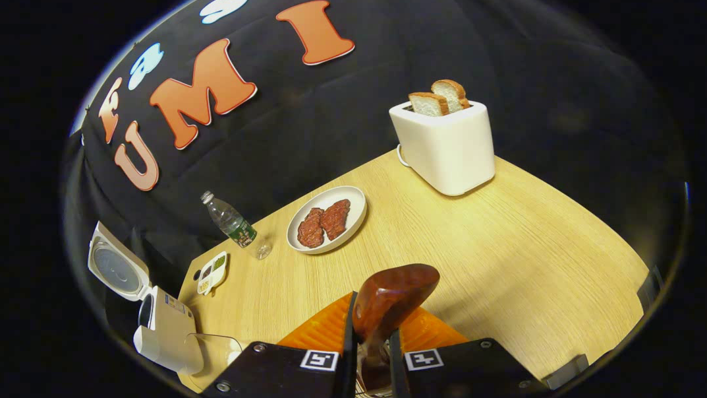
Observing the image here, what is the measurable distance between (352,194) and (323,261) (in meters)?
0.181

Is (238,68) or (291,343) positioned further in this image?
(238,68)

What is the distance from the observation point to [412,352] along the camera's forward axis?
64 millimetres

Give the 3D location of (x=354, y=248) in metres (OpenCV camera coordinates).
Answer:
(0.002, 0.099, 0.367)

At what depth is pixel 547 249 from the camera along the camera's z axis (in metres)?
0.179

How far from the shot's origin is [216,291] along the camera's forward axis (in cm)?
45.6

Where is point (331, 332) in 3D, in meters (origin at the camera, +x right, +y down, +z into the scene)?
(-0.013, 0.077, 0.088)

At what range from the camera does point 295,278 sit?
0.372 meters

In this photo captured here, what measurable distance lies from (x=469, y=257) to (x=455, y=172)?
144 mm

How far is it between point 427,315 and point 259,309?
0.376m

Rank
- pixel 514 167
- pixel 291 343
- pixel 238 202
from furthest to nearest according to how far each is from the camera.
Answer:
pixel 238 202
pixel 514 167
pixel 291 343

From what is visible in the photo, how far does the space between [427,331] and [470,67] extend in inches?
31.90

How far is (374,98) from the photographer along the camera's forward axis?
0.566m

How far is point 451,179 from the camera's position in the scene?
1.001ft

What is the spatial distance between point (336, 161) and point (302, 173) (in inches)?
4.69

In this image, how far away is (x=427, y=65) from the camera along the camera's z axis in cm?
51.4

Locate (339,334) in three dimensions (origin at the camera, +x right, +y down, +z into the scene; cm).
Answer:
(-0.8, 7.7, 8.7)

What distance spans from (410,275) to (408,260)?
23.0 cm

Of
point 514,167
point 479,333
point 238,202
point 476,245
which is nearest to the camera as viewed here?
point 479,333

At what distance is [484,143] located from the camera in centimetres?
26.3

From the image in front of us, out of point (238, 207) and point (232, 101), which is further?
point (238, 207)

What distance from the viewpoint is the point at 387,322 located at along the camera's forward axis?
0.263 feet

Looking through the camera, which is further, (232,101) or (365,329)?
(232,101)
